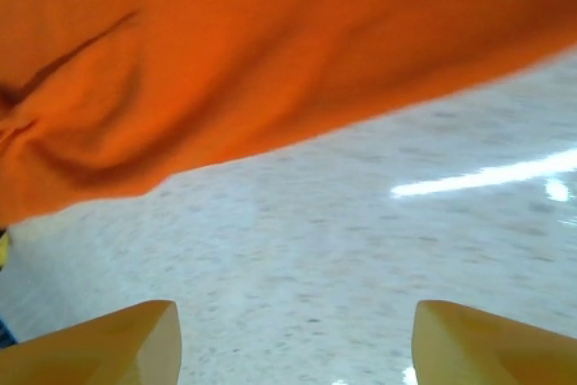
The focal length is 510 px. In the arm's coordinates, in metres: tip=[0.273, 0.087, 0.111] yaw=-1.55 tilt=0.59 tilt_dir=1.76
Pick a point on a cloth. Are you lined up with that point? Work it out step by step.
Cloth: at (119, 4)
Where the gripper would land: (467, 102)
Gap right in the picture ≈ -0.161 m
Gap up in the picture ≈ 0.007 m
Picture right, in the arm's axes = (cos(yaw), sin(yaw)) = (cos(-1.55), sin(-1.55)) = (0.021, -1.000)
Picture up, in the arm's axes = (-sin(yaw), cos(yaw)) = (1.000, 0.021)
Move = gap right × picture right + gap up × picture up = -0.161 × (0.021, -1.000) + 0.007 × (1.000, 0.021) = (0.004, 0.161) m
Target = tip + move = (0.273, 0.087) + (0.004, 0.161) = (0.277, 0.248) m
Length of the move = √(0.004² + 0.161²) = 0.161 m
Lined up (within 0.02 m)? 0.161 ≥ 0.02, so no
